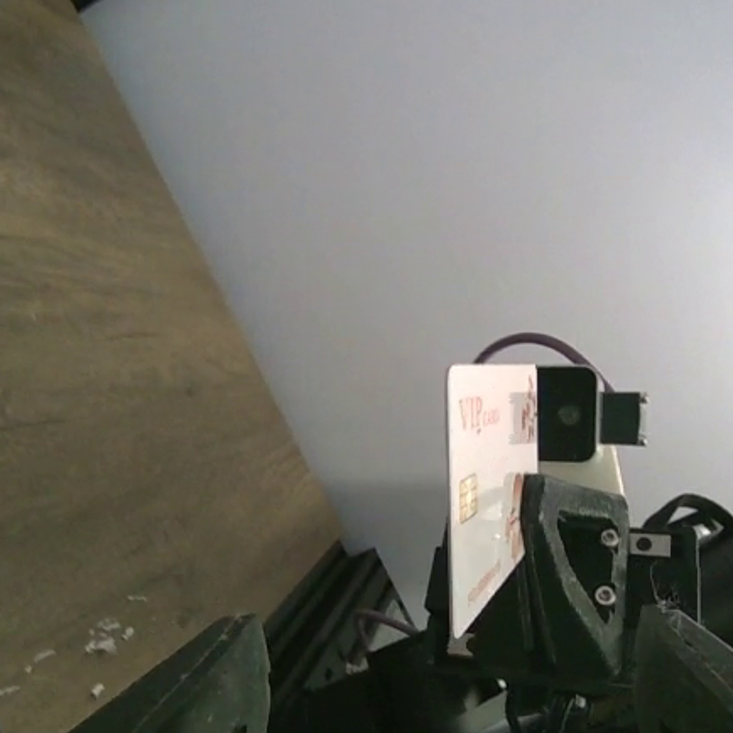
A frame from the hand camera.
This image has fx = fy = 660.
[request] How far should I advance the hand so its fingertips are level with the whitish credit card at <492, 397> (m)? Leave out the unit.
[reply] 0.067
